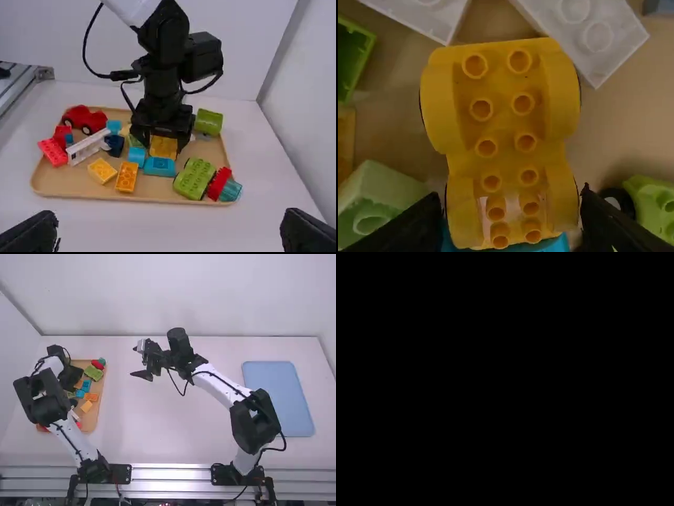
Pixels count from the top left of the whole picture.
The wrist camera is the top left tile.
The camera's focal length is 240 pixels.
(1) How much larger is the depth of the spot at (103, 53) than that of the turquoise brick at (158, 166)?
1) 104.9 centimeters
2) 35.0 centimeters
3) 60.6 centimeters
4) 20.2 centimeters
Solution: 4
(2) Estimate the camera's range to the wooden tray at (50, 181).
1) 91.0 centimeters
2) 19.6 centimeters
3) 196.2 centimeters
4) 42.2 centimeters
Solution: 4
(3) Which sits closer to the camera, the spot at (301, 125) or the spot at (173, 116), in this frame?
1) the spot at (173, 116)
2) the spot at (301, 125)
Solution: 1
